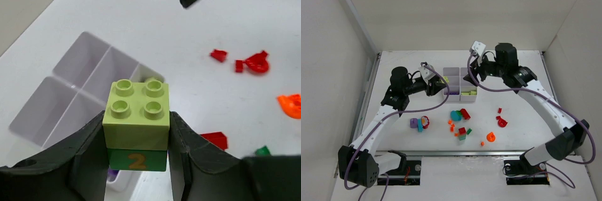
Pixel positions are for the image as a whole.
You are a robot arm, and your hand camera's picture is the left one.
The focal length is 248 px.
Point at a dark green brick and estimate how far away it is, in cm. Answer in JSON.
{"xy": [137, 160], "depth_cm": 13.1}
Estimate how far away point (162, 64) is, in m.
0.52
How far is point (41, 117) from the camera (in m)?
0.37
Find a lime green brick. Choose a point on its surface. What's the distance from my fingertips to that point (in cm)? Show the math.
Where the fingertips would meet: pixel (138, 116), depth: about 14.9 cm
Lime green brick: pixel (136, 114), depth: about 11.9 cm
Forward = object depth - fingertip depth = 11.9 - 14.9 = -3.0 cm
Right of the fingertips: about 0.1 cm
Down from the fingertips: about -0.4 cm
Distance = sqrt(forward^2 + right^2 + down^2) = sqrt((-3.0)^2 + 0.1^2 + (-0.4)^2) = 3.0 cm
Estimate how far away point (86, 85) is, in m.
0.37
